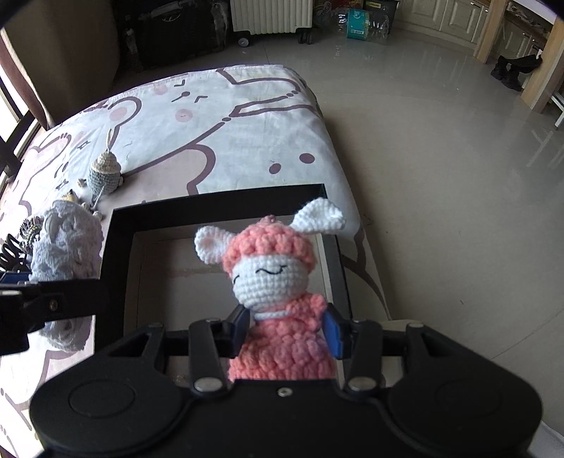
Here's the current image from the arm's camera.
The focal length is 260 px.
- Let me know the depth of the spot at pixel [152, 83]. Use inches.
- 16.8 inches from the camera.
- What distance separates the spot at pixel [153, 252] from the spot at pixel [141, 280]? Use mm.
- roughly 34 millimeters
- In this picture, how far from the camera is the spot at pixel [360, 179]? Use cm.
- Roughly 53.6 centimeters from the viewpoint.
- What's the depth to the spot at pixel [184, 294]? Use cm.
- Roughly 24.3 centimeters from the viewpoint.
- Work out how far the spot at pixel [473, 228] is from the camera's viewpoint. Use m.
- 0.484 meters from the camera.
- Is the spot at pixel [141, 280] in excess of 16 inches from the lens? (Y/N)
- N.
